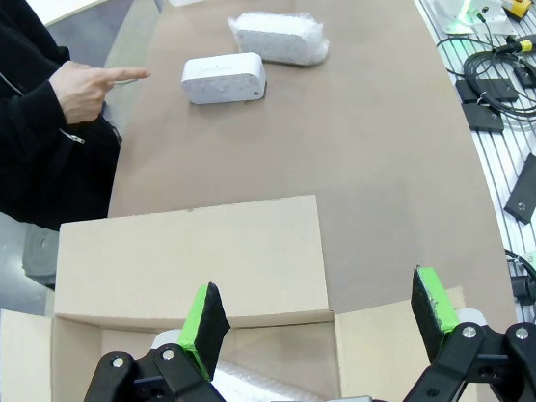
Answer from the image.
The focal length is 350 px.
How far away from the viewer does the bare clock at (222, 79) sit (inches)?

About 20.9 inches.

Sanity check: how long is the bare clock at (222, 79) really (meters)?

I make the bare clock at (222, 79) about 0.141 meters.

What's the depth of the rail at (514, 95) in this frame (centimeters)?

The rail at (514, 95) sits about 69.0 centimeters away.

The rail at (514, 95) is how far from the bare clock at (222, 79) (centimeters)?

Roughly 64.6 centimeters.

